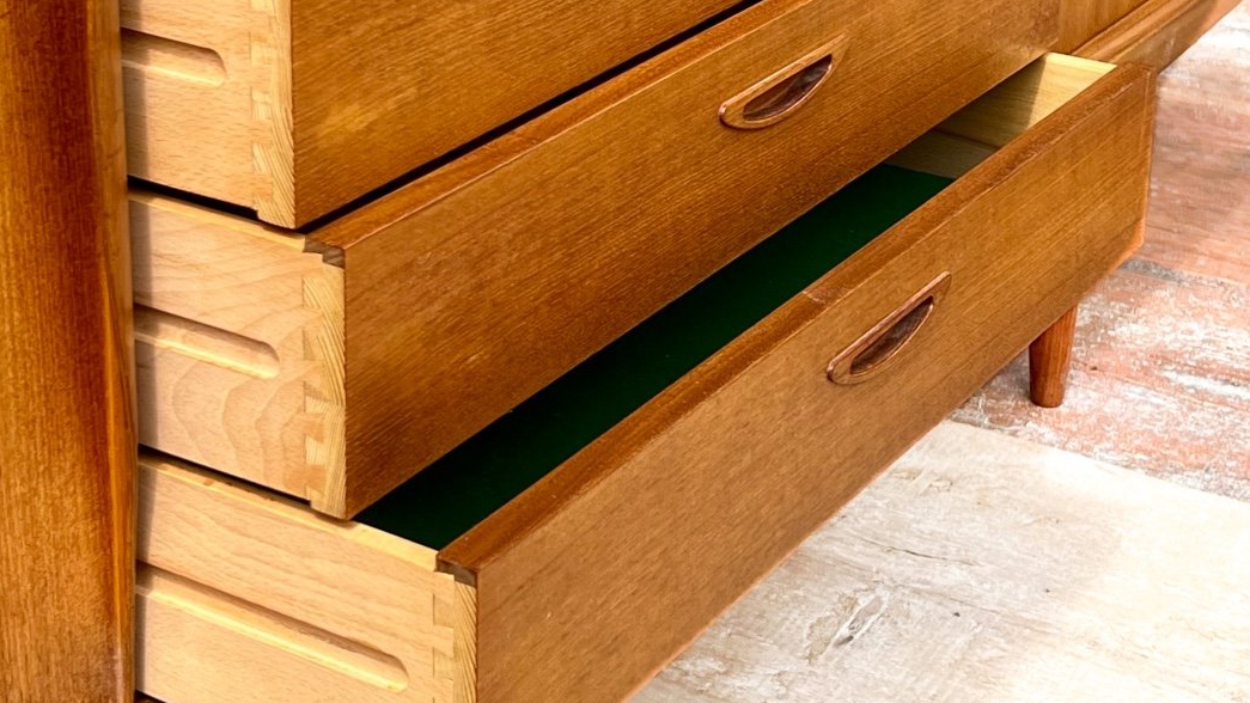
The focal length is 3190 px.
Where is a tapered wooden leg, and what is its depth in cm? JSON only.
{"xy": [1050, 362], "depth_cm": 221.4}
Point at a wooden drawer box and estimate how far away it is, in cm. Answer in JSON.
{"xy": [654, 480], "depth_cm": 157.9}
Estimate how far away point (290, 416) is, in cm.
150.6
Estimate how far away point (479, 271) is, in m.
1.556
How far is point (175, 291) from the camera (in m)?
1.520
